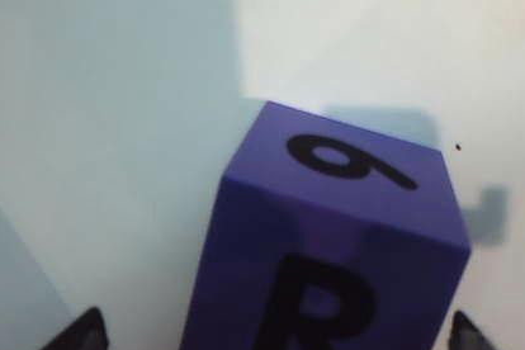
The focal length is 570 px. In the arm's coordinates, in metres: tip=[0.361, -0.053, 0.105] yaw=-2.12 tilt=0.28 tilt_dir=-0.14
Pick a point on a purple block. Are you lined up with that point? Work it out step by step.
Purple block: at (335, 255)
Where the gripper would land: (295, 267)
Offset right in the picture ≈ 0.007 m
Offset up in the picture ≈ 0.003 m
Picture right, in the arm's axes = (cos(yaw), sin(yaw)) = (cos(-2.12), sin(-2.12)) = (-0.522, -0.853)
Picture up, in the arm's axes = (-sin(yaw), cos(yaw)) = (0.853, -0.522)
Move = offset right * picture right + offset up * picture up = 0.007 * (-0.522, -0.853) + 0.003 * (0.853, -0.522) = (-0.001, -0.008) m
New position = tip + move = (0.361, -0.053) + (-0.001, -0.008) = (0.360, -0.061) m
Length of the move = sqrt((-0.001)^2 + (-0.008)^2) = 0.008 m
Lined up (within 0.02 m)? 0.008 < 0.02, so yes
